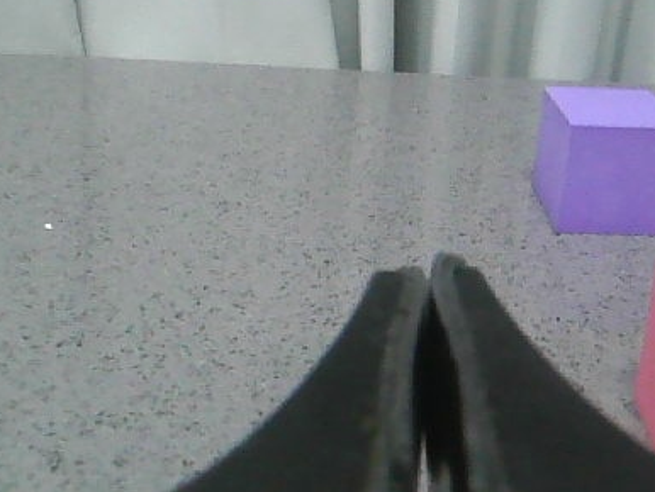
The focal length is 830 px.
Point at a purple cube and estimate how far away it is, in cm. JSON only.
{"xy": [613, 143], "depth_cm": 41.3}
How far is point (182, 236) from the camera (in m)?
0.400
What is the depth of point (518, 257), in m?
0.404
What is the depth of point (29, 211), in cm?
41.6
